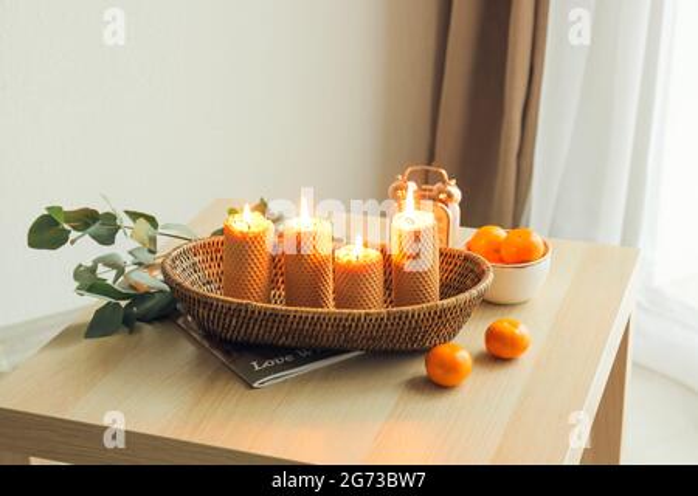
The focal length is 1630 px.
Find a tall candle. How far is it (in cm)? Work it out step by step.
Position in the image: (414, 254)
Edges: (413, 183), (416, 304)
Size in pixels = sqrt((416 - 413)^2 + (304 - 183)^2) = 121 px
Real size ≈ 15.0 cm
Depth = focal length * real size / size in pixels = 1630 * 15.0 / 121 = 202.1 cm
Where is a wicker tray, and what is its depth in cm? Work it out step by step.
Position in the image: (324, 324)
Edges: (176, 296), (470, 312)
Size in pixels = sqrt((470 - 176)^2 + (312 - 296)^2) = 294 px
Real size ≈ 36.1 cm
Depth = focal length * real size / size in pixels = 1630 * 36.1 / 294 = 200.1 cm
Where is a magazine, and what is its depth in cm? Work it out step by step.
Position in the image: (264, 357)
Edges: (177, 323), (360, 354)
Size in pixels = sqrt((360 - 177)^2 + (354 - 323)^2) = 186 px
Real size ≈ 22.9 cm
Depth = focal length * real size / size in pixels = 1630 * 22.9 / 186 = 200.7 cm
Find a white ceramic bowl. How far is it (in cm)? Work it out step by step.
Position in the image: (518, 281)
Edges: (486, 299), (549, 262)
Size in pixels = sqrt((549 - 486)^2 + (299 - 262)^2) = 73 px
Real size ≈ 9.8 cm
Depth = focal length * real size / size in pixels = 1630 * 9.8 / 73 = 218.8 cm
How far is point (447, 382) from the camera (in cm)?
197.2
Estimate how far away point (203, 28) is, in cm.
286.2
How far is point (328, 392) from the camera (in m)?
1.967
